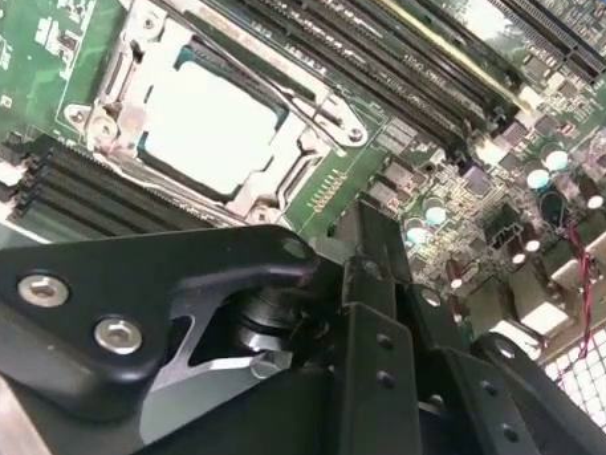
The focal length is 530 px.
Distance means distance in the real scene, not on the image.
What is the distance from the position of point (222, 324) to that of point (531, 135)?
0.148 meters

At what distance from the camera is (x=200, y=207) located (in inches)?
9.19

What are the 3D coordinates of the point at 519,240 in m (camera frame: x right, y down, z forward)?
(0.092, 0.006, 0.217)

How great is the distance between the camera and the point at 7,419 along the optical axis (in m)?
0.070

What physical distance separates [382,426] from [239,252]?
4.5cm

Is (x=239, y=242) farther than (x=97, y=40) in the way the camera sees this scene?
No

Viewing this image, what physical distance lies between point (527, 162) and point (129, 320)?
0.177 metres

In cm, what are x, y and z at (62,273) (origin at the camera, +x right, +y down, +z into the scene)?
(-3.4, 0.7, 7.7)

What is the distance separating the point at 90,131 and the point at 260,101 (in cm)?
7.2

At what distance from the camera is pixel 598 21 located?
0.173 m

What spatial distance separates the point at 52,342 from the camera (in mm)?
66

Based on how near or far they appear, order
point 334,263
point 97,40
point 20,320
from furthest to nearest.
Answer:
1. point 97,40
2. point 334,263
3. point 20,320

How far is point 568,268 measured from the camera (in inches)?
8.37

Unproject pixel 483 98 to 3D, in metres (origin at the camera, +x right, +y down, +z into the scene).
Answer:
(0.065, -0.046, 0.188)

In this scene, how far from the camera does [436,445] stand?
0.081 meters

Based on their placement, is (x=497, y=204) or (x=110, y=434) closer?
(x=110, y=434)

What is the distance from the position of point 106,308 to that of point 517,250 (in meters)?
0.185

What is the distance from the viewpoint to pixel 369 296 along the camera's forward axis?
10.9cm

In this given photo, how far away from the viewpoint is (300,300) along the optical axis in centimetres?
11.0

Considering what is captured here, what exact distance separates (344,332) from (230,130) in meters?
0.130

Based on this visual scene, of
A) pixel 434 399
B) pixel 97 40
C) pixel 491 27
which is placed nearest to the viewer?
pixel 434 399

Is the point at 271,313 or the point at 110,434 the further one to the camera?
the point at 271,313

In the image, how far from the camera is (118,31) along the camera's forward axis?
0.642ft
